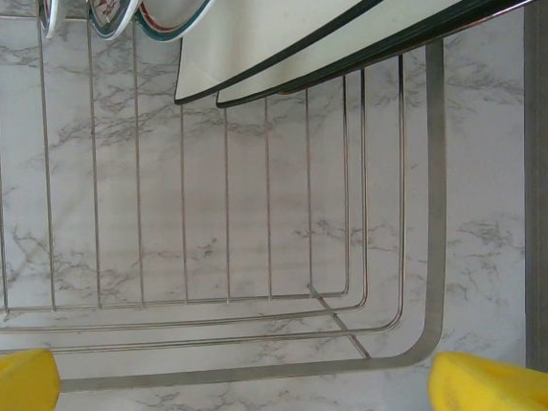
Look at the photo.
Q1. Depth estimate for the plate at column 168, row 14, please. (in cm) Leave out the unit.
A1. 22.3

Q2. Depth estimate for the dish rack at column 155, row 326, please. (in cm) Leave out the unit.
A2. 28.6

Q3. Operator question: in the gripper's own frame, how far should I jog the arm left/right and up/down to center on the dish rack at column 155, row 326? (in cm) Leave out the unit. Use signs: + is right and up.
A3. [-6.7, -11.8]

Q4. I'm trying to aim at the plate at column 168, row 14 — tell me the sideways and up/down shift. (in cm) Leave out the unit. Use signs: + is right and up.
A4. [-4.6, 9.2]

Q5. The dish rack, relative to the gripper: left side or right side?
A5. left

